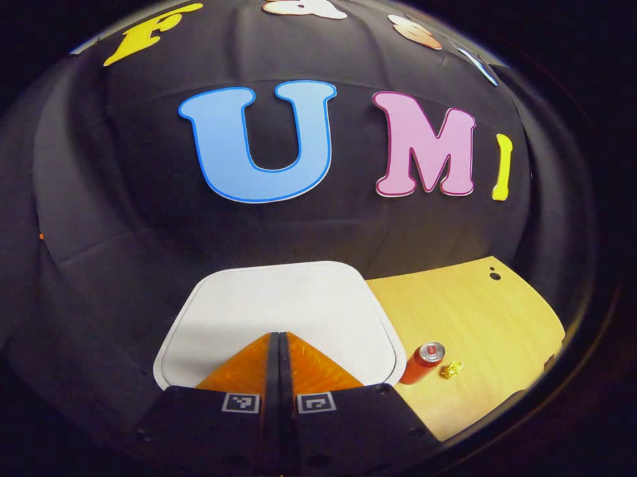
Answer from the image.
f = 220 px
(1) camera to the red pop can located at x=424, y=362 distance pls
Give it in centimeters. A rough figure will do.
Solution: 27 centimeters
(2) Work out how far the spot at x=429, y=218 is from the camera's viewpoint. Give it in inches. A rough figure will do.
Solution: 22 inches
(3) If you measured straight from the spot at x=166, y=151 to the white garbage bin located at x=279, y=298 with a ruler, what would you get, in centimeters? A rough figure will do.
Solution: 43 centimeters
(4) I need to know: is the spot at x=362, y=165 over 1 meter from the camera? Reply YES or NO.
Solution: NO
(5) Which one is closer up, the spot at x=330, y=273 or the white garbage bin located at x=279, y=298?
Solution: the white garbage bin located at x=279, y=298
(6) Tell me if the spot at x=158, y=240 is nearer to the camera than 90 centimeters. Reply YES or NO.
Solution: YES
